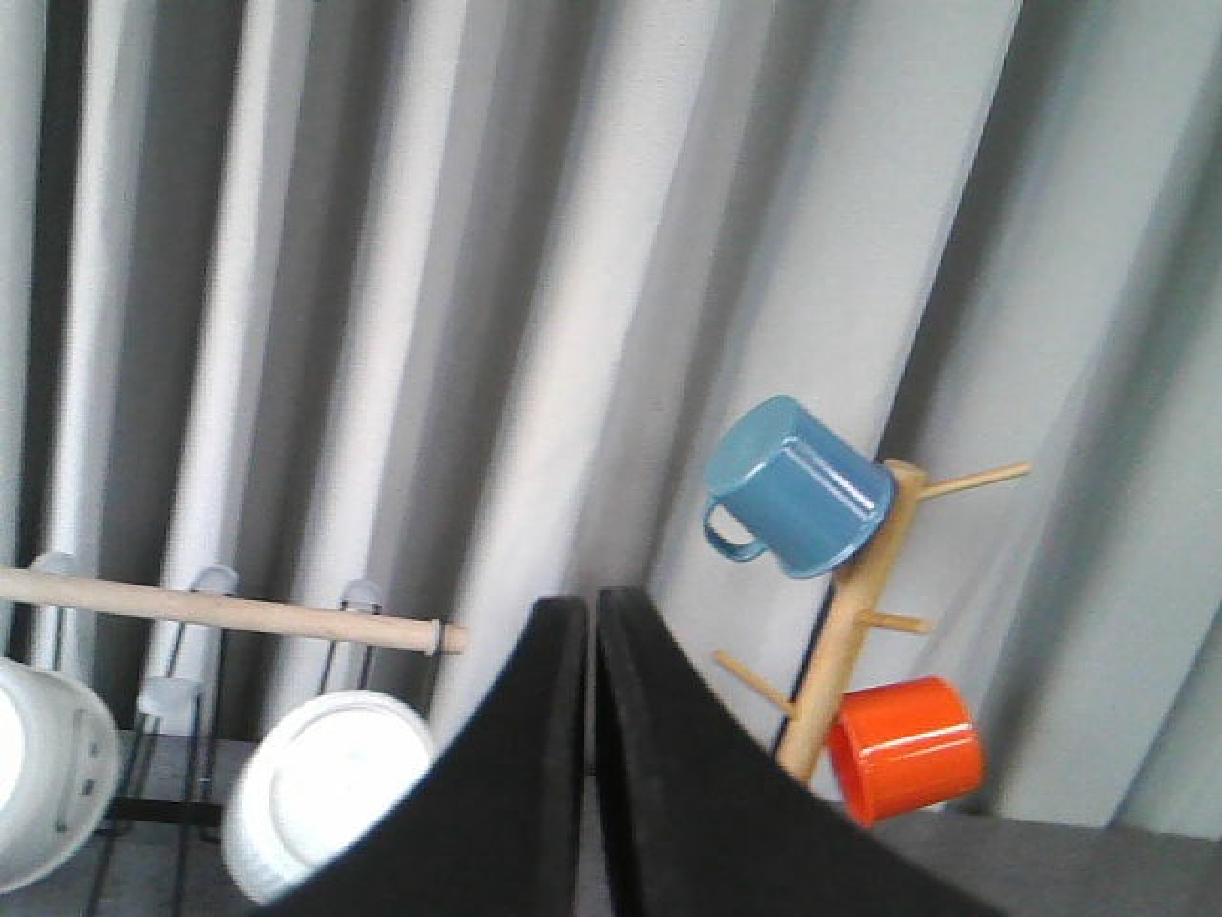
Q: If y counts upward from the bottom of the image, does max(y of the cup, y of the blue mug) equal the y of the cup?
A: no
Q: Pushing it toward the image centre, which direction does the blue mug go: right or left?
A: left
